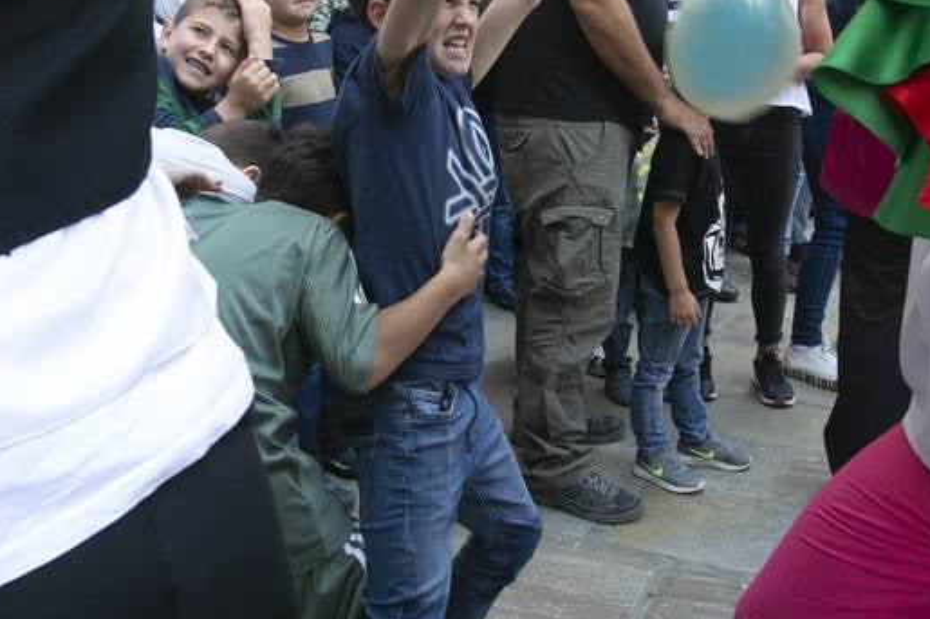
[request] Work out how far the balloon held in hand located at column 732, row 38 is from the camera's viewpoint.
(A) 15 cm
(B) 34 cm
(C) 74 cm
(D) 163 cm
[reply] (D)
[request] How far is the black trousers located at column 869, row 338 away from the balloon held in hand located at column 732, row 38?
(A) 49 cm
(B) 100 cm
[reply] (B)
